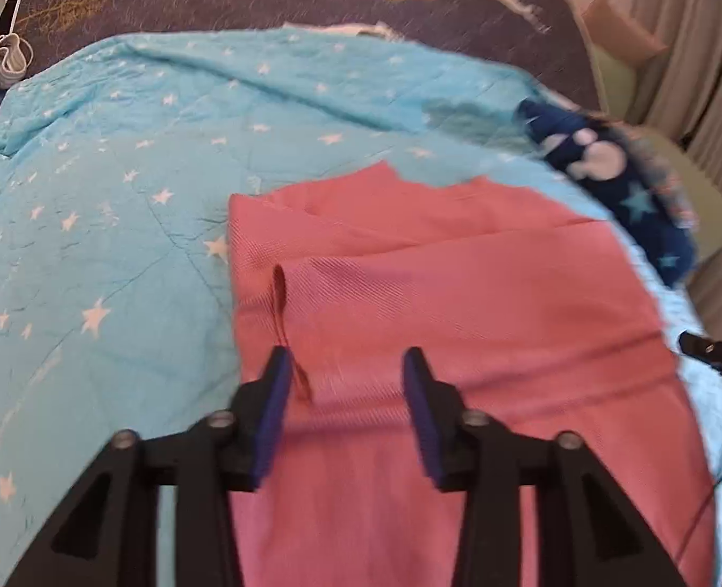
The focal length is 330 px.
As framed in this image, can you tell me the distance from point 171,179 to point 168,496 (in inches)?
10.13

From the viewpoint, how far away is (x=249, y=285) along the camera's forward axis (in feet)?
0.592

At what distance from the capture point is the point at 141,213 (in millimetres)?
224

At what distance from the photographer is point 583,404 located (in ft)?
0.558

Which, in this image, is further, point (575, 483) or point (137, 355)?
point (137, 355)

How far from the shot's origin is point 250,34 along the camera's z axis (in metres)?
0.500

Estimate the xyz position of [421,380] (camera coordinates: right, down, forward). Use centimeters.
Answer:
(1.9, 2.8, 10.2)

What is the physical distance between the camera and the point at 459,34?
625mm

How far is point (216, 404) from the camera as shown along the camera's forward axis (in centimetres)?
14.8

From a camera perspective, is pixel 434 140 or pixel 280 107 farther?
pixel 280 107

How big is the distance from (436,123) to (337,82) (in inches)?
7.81

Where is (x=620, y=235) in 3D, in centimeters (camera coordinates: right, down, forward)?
(34.7, -6.9, 33.7)

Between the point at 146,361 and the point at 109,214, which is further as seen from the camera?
the point at 109,214

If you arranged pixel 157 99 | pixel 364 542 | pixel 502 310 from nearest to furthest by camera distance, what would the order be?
pixel 364 542, pixel 502 310, pixel 157 99

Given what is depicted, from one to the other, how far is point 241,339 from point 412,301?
3.97 inches

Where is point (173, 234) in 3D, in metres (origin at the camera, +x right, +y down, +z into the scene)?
(-0.136, -0.042, 0.211)

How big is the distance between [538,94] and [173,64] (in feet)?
2.789

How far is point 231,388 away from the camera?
15.5cm

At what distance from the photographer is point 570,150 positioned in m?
0.381

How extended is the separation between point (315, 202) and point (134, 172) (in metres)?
0.208

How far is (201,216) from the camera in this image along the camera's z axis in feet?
0.738

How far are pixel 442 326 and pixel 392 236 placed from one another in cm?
7.5

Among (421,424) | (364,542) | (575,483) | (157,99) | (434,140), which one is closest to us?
(575,483)
